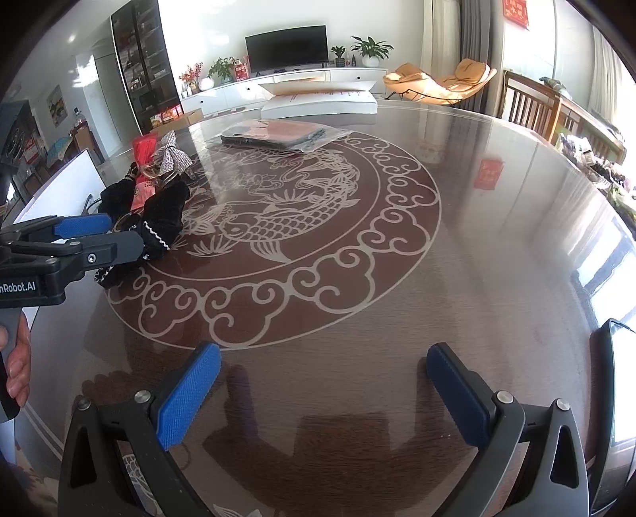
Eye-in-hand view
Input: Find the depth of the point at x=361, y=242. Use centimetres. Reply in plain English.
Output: 16.7 cm from the camera.
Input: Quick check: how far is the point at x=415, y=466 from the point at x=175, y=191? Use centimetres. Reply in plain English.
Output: About 25.1 cm.
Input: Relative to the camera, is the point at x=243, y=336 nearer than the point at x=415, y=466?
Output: no
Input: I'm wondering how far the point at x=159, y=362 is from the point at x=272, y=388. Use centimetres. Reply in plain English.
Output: I'd say 7.7 cm.
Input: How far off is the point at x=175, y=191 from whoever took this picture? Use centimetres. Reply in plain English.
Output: Close to 17.5 cm.
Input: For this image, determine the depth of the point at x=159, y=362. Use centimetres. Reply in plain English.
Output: Close to 12.0 cm.
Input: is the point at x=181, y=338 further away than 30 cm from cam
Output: no
